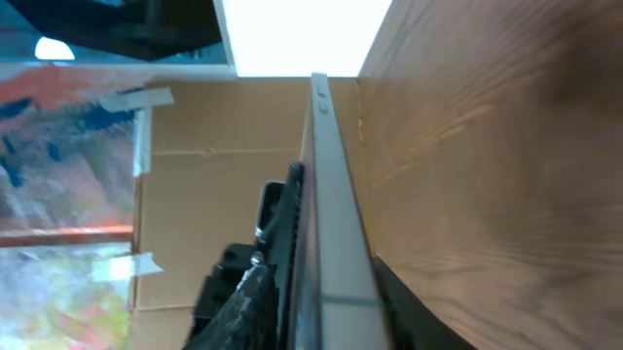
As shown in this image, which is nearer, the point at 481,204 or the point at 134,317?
the point at 481,204

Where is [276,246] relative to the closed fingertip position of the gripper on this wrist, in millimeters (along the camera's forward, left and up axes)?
(30, 12, 6)

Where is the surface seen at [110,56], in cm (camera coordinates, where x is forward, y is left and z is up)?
(91.2, 57.7, 34.0)

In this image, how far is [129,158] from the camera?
0.844m

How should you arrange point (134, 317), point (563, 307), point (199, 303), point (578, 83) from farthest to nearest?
point (134, 317)
point (563, 307)
point (578, 83)
point (199, 303)

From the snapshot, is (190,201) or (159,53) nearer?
(190,201)

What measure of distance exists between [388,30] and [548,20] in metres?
0.430

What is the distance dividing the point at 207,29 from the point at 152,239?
561 millimetres

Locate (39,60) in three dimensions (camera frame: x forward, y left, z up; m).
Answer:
(0.900, 0.774, 0.325)

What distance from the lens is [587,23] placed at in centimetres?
25.3

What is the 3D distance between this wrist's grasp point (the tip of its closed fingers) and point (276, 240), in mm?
35

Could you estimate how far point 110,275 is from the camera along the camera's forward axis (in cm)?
76.5

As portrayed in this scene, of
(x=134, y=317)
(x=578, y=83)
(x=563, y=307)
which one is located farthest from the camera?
(x=134, y=317)

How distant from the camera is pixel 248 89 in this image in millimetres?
917

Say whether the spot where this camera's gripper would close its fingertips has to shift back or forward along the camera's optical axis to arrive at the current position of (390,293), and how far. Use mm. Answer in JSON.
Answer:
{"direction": "back", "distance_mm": 23}

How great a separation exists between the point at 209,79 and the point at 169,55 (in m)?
0.141

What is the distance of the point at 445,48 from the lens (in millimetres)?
459

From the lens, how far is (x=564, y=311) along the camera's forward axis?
0.920ft

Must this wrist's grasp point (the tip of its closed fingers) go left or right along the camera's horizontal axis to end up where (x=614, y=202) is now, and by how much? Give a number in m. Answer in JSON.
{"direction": "right", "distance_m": 0.231}

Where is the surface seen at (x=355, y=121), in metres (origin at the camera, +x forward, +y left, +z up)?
(0.910, -0.137, 0.151)

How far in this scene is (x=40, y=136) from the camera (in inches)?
33.44

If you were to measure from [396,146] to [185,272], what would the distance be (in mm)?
581

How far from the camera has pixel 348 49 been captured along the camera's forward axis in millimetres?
819

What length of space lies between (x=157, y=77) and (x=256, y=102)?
298mm

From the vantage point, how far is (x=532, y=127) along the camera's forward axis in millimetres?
308

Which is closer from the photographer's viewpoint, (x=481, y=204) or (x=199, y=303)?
(x=199, y=303)

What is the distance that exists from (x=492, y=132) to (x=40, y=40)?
1.112m
